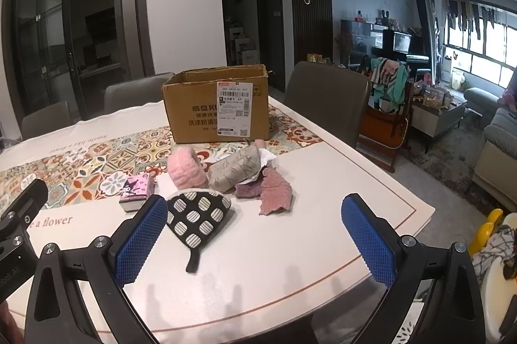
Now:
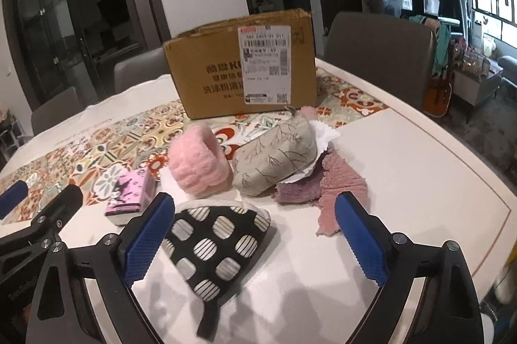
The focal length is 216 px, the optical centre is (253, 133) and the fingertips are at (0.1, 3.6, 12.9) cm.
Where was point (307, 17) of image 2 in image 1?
[264, 77]
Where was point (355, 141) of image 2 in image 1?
[292, 163]
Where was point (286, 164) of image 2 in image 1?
[241, 172]
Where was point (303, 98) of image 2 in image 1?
[258, 133]
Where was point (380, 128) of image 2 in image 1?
[313, 155]
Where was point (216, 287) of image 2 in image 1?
[199, 238]
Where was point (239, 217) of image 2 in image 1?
[213, 197]
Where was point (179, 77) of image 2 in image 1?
[171, 112]
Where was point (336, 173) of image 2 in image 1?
[271, 178]
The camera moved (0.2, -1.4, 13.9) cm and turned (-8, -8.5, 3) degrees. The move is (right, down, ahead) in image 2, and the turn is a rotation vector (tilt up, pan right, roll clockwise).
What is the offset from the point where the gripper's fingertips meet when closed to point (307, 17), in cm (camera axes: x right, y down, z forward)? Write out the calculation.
In image 1: (264, 77)
Lens distortion: too large to triangulate
Depth ≈ 25.2 cm
Right of the camera ≈ 7.1 cm
Down from the camera ≈ -15.6 cm
From the fingertips = (right, down, depth) - fingertips = (7.1, -15.6, 25.2) - (0.1, 3.6, 12.9) = (7.0, -19.2, 12.3) cm
Between the fingers? no
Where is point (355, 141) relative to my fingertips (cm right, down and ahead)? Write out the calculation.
In image 1: (292, 163)
Lens distortion: too large to triangulate
Depth ≈ 25.7 cm
Right of the camera ≈ 13.1 cm
Down from the camera ≈ 1.0 cm
From the fingertips = (right, down, depth) - fingertips = (13.1, 1.0, 25.7) - (0.1, 3.6, 12.9) = (13.0, -2.6, 12.8) cm
Between the fingers? no
